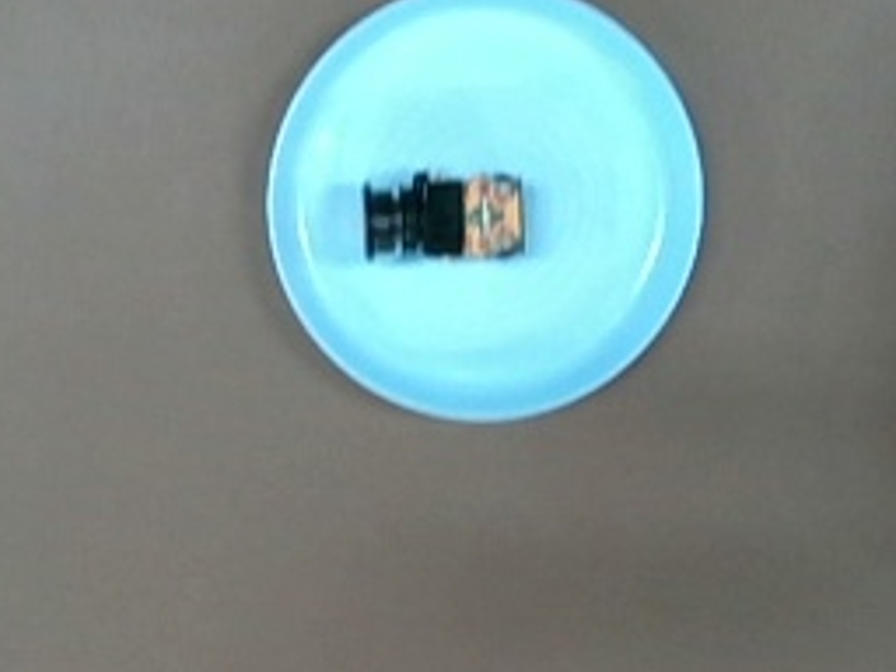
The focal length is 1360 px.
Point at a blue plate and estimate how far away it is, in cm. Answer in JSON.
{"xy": [474, 75], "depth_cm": 58.4}
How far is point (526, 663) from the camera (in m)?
0.626
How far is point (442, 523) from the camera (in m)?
0.617
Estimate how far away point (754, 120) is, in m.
0.594
